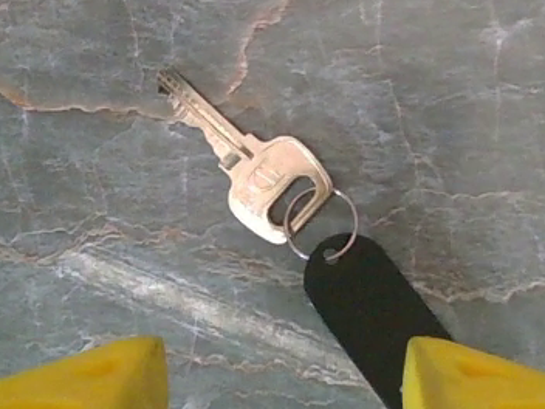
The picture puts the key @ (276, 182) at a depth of 0.147 m.
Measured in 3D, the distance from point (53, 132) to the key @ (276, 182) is 0.062 m.
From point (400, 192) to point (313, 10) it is 0.048 m.
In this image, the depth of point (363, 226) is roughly 0.146 m.
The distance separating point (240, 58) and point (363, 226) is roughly 0.051 m.
